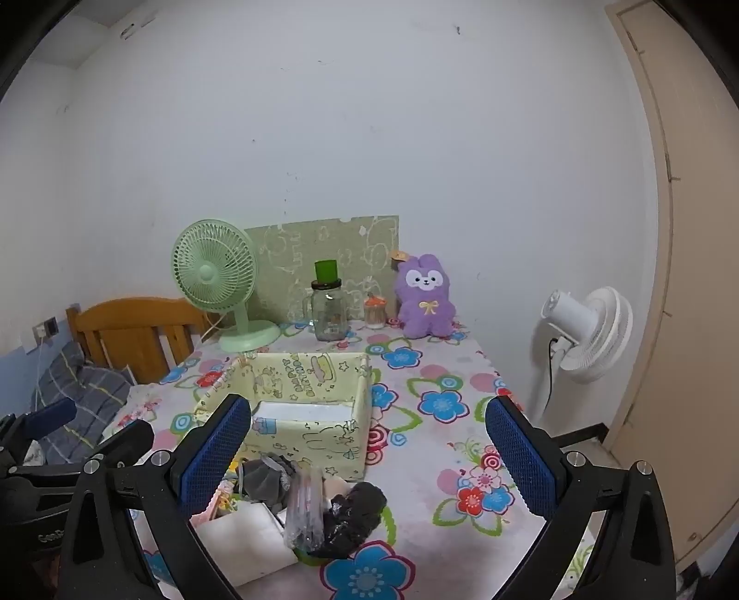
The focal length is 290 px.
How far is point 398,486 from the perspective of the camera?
0.929ft

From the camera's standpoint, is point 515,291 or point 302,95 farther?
point 515,291

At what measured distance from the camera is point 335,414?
15.71 inches

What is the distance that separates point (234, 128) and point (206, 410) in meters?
0.754

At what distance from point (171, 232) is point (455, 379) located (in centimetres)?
89.8

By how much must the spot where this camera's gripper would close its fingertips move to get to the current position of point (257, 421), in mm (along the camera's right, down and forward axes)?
(-114, 72, 133)

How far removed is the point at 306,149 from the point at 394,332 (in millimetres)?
535

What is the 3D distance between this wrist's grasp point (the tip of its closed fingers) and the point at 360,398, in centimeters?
18.1

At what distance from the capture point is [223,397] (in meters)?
0.333

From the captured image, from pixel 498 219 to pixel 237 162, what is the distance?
75.1 cm

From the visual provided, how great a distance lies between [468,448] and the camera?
327 mm

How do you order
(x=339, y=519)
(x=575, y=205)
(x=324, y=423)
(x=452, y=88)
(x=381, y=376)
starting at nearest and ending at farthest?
1. (x=339, y=519)
2. (x=324, y=423)
3. (x=381, y=376)
4. (x=452, y=88)
5. (x=575, y=205)

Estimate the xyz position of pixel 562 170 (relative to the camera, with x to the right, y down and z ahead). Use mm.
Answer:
(600, -450, 637)

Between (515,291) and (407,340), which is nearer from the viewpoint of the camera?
(407,340)

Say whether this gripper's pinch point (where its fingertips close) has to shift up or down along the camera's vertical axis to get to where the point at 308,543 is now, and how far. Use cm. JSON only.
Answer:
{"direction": "down", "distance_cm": 15.5}

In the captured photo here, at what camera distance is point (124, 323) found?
0.792 metres

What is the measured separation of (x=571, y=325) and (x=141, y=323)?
137.2cm

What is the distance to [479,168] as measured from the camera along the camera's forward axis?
25.93 inches

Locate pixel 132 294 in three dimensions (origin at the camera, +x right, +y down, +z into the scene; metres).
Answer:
(-0.866, -0.079, 0.781)

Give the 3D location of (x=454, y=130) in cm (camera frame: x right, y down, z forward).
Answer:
(23.4, -50.0, 62.4)

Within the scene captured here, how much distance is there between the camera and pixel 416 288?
2.197 ft

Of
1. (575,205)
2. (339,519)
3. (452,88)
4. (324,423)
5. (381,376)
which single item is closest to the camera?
(339,519)

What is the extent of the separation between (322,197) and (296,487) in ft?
2.191

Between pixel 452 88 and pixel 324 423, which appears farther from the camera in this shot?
pixel 452 88

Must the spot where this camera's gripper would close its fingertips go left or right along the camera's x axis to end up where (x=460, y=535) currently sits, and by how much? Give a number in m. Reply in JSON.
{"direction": "right", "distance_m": 0.092}

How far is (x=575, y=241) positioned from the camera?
2.332ft

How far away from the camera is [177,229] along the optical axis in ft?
2.352
